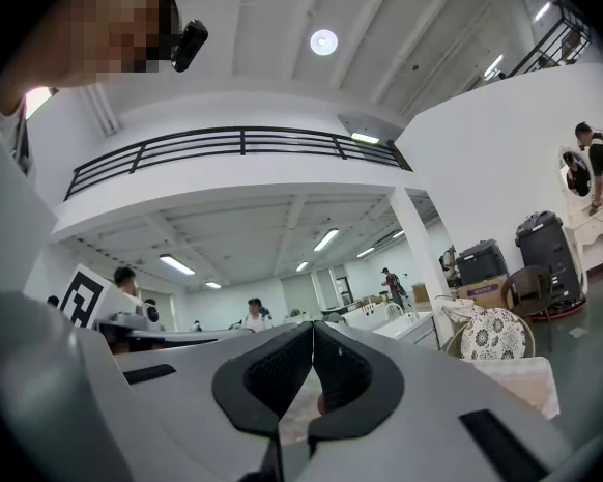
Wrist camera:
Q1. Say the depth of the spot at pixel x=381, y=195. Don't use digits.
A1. two hundred sixty-five centimetres

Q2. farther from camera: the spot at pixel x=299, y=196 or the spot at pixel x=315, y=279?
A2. the spot at pixel x=315, y=279

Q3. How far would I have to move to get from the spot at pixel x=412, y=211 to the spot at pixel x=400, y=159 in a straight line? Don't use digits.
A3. one hundred sixty-two centimetres

